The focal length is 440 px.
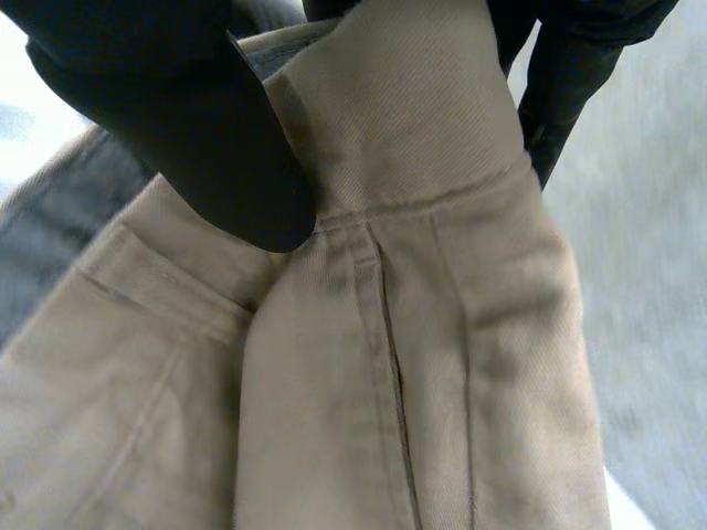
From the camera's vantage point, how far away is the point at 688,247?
537 mm

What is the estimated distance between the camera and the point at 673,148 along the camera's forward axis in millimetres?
553

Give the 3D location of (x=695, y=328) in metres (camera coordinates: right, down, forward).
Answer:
(0.425, 0.083, 0.530)

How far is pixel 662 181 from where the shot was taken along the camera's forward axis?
0.559 m

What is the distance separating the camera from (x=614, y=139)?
59.9cm

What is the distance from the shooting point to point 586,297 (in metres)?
0.613

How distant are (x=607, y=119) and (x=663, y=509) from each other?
0.517m

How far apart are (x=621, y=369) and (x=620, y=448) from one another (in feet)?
0.348

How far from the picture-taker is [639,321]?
0.569m

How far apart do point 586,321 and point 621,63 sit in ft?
1.192

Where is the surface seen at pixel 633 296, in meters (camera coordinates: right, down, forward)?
(0.378, 0.047, 0.574)

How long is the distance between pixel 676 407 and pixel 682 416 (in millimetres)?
11

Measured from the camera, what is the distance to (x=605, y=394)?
592 mm

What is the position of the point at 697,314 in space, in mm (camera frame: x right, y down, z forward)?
(427, 65, 528)

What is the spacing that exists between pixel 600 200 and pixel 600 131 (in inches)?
3.85

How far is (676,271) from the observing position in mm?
545

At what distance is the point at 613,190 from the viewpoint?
0.597 m

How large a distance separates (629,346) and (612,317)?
4.2 cm
